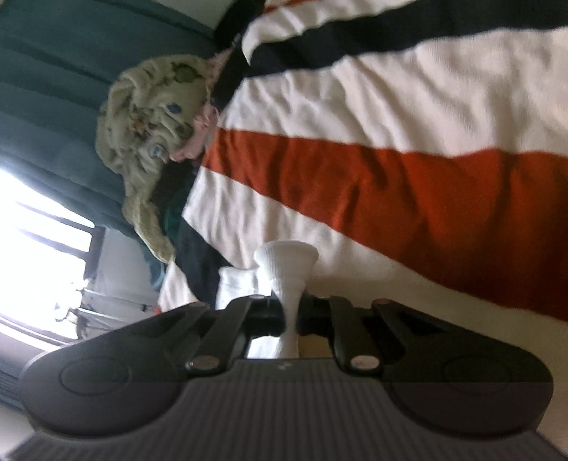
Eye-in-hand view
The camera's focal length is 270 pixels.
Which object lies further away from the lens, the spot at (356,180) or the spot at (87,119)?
The spot at (87,119)
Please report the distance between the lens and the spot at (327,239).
24.2 cm
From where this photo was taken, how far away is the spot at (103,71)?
117.6 cm
